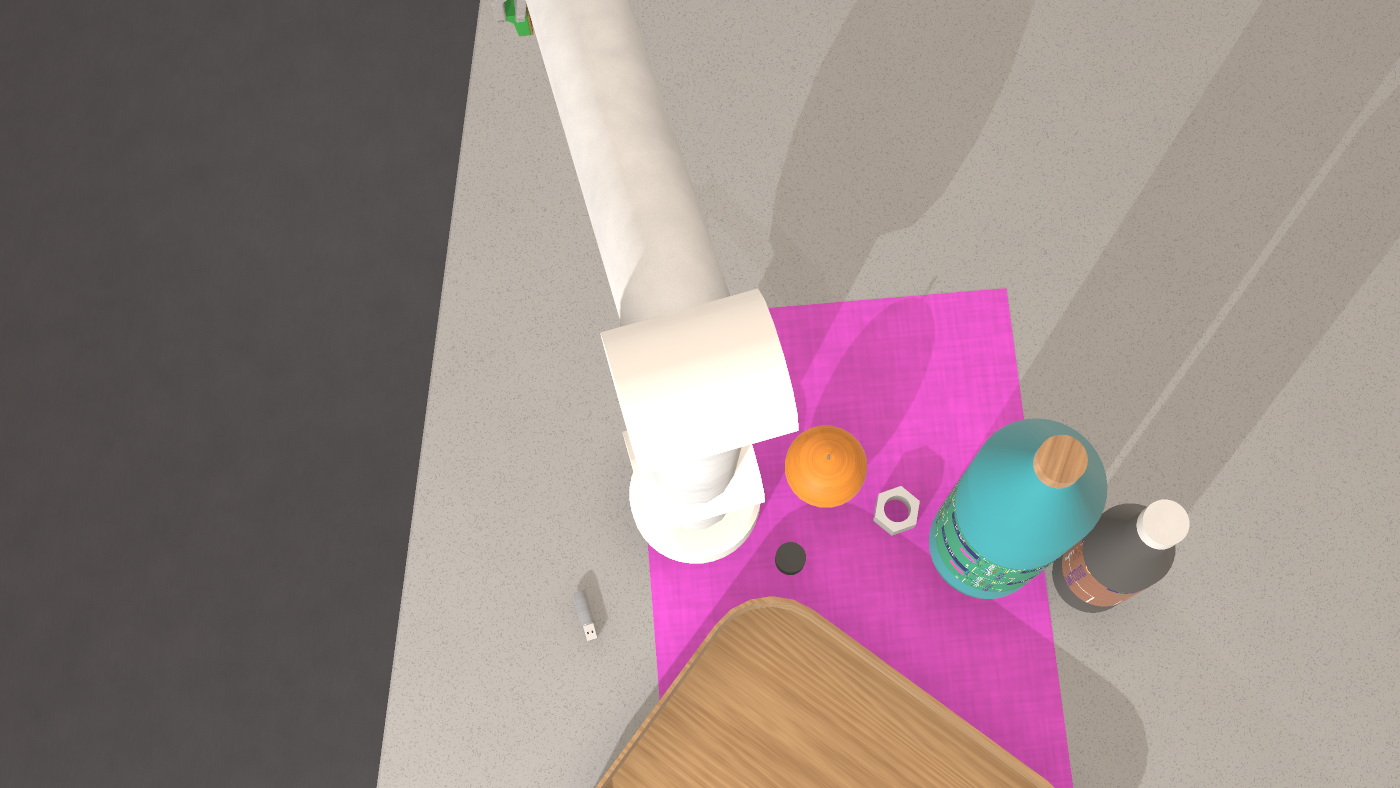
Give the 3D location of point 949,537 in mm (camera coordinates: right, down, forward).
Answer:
(179, 103, 1229)

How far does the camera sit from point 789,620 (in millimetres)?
1317

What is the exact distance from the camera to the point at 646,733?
1.297 metres

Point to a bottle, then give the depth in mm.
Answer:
(1120, 555), 1162 mm

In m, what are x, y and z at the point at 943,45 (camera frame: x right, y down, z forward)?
(0.205, -0.293, 1.438)

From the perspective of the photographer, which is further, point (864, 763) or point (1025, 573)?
point (864, 763)

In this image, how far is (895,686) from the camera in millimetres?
1304

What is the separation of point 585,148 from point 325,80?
1.594 meters

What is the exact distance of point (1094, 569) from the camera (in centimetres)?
119.7

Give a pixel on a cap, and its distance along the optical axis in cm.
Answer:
(790, 558), 131.7 cm

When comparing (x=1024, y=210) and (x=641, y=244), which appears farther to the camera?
(x=1024, y=210)

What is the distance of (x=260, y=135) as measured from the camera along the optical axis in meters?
2.418

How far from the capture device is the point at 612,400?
1.365 meters

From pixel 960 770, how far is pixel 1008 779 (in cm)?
3.6

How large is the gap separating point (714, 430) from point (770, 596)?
1.496ft

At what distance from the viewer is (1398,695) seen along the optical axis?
1.301 m

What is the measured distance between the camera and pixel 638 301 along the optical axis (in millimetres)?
883

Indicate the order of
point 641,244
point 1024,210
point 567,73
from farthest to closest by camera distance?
1. point 1024,210
2. point 567,73
3. point 641,244

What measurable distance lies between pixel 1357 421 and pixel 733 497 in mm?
525
